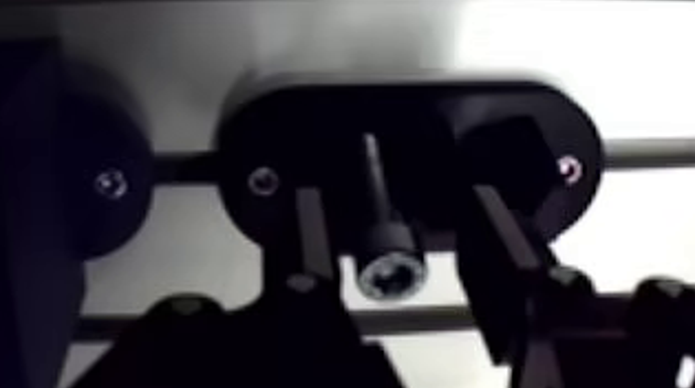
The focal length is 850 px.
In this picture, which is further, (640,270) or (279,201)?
(640,270)

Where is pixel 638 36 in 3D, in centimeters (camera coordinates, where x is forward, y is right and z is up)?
(22.4, 8.2, 4.3)

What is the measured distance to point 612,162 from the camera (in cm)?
24.3

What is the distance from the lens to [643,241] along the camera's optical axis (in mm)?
250

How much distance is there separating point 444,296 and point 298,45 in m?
0.087

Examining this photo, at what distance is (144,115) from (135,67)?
0.013 meters

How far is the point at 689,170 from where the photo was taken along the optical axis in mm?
242

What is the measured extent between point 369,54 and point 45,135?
0.277 ft

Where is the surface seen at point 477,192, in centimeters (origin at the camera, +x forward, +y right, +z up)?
(17.8, 2.7, 0.0)

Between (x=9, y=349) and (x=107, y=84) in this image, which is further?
(x=107, y=84)

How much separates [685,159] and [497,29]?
0.251 feet

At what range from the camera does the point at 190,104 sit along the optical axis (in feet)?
0.710

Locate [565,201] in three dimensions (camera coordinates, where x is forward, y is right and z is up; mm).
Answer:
(226, 60, -3)

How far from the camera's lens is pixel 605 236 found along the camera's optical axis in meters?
0.248

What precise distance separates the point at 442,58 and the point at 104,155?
0.091 meters

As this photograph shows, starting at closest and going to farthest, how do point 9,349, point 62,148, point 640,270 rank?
point 9,349 < point 62,148 < point 640,270

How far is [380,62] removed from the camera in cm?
21.8

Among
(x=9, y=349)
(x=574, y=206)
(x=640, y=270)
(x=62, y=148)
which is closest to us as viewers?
(x=9, y=349)

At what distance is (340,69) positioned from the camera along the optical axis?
217 mm

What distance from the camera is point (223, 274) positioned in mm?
236

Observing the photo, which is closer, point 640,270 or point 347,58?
point 347,58

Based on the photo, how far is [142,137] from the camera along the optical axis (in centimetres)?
21.6

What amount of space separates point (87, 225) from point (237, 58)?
0.192 ft
